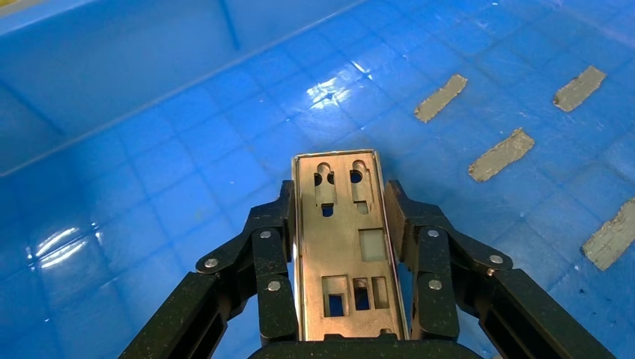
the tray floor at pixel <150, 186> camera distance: 0.19 m
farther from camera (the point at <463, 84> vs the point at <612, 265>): The point at <463, 84>
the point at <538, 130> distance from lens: 0.20 m
